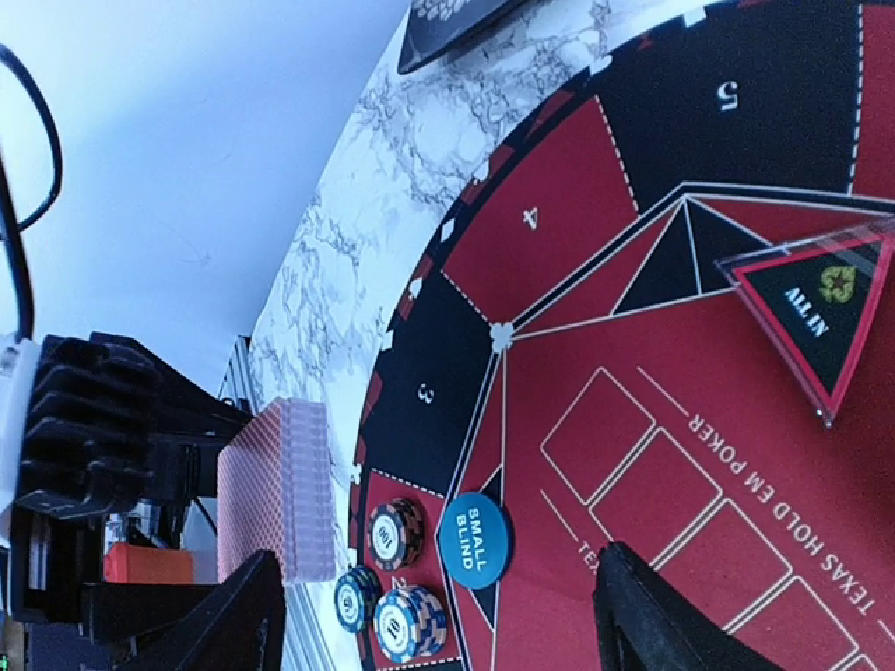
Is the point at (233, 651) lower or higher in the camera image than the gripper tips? In the camera image, the point at (233, 651) appears lower than the gripper tips.
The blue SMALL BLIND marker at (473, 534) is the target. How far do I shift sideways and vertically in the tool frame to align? Shift 1.7 centimetres right and 9.6 centimetres down.
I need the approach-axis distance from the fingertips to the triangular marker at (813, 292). I'd say 5.3 centimetres.
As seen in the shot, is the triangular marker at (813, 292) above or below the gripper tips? The triangular marker at (813, 292) appears above the gripper tips in the shot.
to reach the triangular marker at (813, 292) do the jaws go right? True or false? True.
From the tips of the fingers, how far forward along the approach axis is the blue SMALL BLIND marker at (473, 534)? 9.2 centimetres forward.
